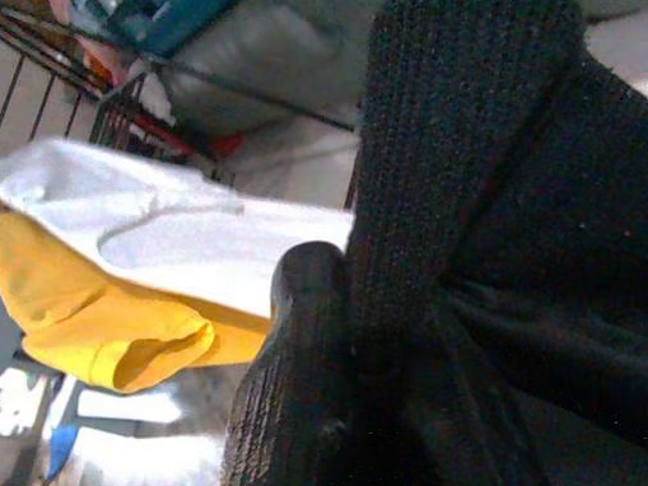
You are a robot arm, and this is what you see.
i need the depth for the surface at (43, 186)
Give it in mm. 508 mm from the camera.
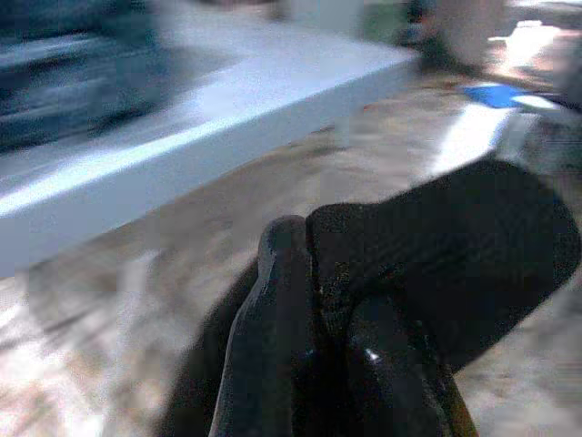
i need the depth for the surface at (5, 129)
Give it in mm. 229 mm from the camera.
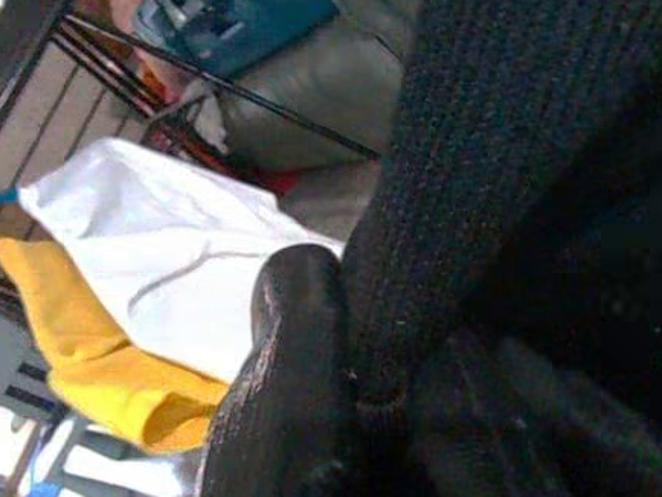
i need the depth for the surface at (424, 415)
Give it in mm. 63 mm from the camera.
